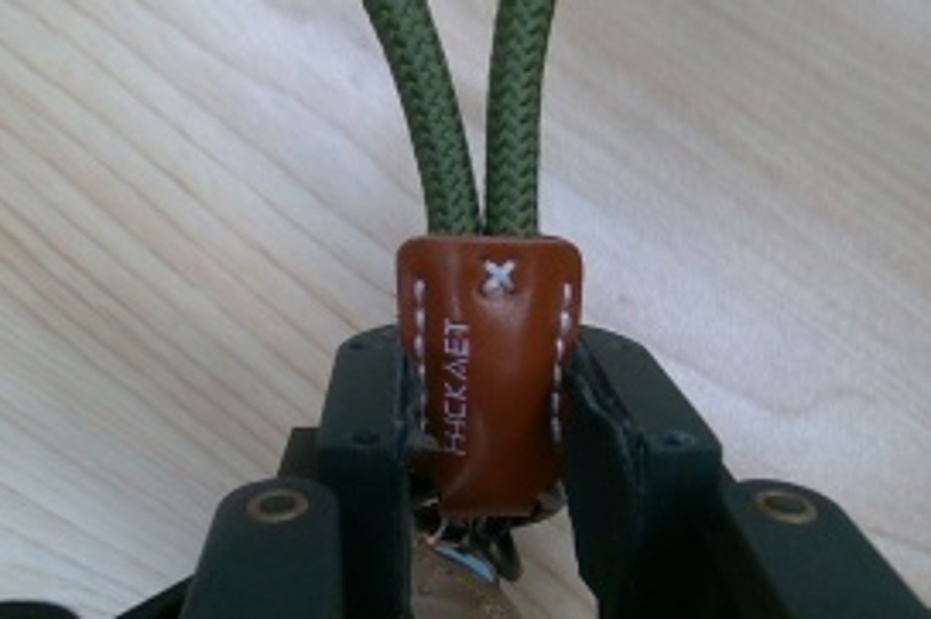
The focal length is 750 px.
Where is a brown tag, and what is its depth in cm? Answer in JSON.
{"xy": [484, 288], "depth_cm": 8.9}
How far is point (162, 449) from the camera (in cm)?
14.9
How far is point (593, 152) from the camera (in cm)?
14.9
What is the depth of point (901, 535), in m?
0.144
